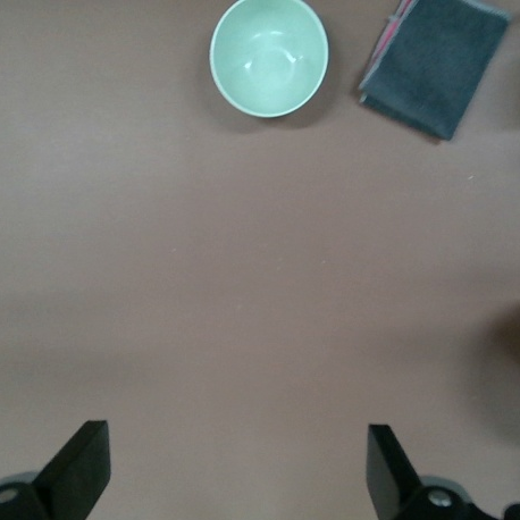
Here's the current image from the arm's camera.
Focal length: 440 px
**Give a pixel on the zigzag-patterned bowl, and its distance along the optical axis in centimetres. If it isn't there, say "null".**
null

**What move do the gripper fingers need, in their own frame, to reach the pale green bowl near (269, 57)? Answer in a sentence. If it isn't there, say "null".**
It needs 1.3 centimetres to the right, 26.1 centimetres up and 35.2 centimetres forward.

